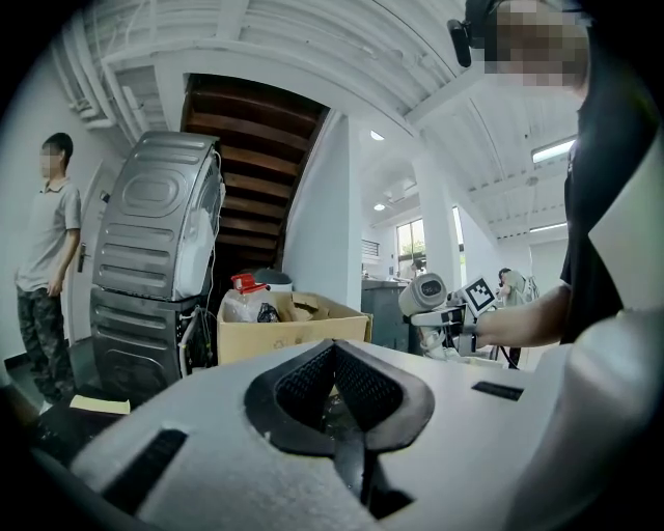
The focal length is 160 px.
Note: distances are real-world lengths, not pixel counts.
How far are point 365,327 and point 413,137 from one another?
1.669m

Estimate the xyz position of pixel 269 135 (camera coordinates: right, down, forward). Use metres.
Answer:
(-0.566, -1.155, 1.138)

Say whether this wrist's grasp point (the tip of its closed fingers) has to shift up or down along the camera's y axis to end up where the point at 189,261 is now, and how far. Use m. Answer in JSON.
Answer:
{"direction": "up", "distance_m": 0.054}

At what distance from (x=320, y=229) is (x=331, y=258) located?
347 mm

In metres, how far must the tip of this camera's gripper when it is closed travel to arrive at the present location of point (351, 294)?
0.738

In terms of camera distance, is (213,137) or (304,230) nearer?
(213,137)

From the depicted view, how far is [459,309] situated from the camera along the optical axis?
0.250 metres

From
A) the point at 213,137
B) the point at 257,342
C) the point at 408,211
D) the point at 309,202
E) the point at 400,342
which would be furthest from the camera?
the point at 408,211

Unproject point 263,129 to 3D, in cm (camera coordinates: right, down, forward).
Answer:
(-62.4, -121.5, 110.3)

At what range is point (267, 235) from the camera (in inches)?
81.22

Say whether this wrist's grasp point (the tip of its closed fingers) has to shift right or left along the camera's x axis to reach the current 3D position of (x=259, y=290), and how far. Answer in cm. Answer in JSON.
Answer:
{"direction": "left", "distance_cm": 32.4}

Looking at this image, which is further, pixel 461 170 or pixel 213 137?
pixel 461 170

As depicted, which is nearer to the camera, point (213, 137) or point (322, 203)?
point (213, 137)

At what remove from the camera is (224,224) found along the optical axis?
1.681m

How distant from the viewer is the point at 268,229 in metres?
1.939

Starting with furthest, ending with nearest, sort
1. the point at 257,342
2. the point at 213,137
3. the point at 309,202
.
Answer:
the point at 309,202
the point at 213,137
the point at 257,342

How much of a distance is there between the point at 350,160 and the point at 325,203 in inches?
15.35

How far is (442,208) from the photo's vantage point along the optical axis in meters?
1.147

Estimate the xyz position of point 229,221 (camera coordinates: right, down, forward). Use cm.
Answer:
(-126.0, -50.6, 171.2)

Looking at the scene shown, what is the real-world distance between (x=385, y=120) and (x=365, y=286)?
1.404m

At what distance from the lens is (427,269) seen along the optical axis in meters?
1.241

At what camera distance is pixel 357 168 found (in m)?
0.976

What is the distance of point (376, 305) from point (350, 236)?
51.3cm

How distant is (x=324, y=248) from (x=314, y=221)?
0.377 metres

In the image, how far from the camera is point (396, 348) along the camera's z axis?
1076 millimetres

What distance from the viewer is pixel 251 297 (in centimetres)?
61.9

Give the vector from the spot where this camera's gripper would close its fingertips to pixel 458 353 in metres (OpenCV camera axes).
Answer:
(0.250, 0.133, 0.131)
